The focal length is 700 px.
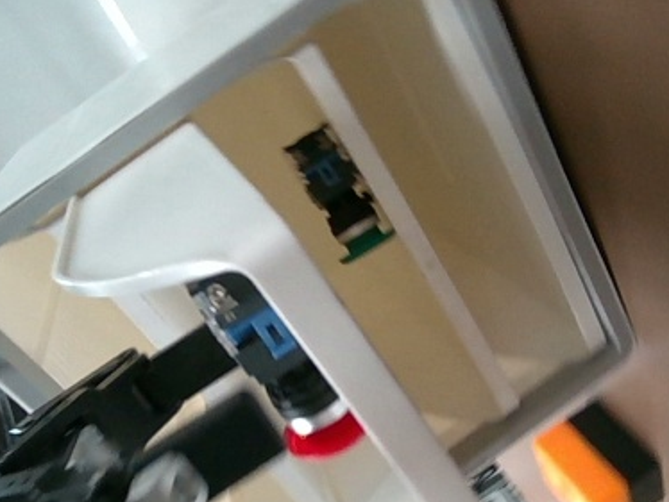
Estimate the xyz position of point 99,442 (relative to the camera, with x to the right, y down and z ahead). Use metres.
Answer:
(-0.093, 0.076, 0.269)

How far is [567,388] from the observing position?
0.419m

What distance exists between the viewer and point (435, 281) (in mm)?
380

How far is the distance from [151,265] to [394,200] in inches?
7.22

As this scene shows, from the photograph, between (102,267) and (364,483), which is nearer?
(102,267)

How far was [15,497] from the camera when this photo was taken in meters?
0.233

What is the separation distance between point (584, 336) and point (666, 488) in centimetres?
19.9

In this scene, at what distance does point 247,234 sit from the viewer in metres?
0.181

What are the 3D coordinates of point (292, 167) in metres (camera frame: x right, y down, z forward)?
(-0.025, -0.048, 0.414)

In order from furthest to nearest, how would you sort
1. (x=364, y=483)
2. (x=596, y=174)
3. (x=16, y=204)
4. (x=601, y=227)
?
(x=364, y=483), (x=601, y=227), (x=596, y=174), (x=16, y=204)

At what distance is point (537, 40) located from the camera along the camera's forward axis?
33.0cm

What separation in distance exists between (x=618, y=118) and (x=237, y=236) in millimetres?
200

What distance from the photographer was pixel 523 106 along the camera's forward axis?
35.2 centimetres

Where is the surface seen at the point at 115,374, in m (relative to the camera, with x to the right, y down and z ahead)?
(-0.095, 0.054, 0.296)

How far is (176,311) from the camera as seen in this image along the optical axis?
343 mm

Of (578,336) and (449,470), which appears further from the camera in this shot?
(578,336)

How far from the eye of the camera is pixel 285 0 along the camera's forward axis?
323mm

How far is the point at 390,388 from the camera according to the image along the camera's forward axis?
0.199 meters

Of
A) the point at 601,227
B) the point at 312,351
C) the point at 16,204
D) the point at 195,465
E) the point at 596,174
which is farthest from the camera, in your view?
the point at 601,227

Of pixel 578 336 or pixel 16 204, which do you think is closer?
pixel 16 204

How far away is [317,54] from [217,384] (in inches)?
6.20

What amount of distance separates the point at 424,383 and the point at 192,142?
0.232 m

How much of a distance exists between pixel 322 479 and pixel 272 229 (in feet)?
0.892
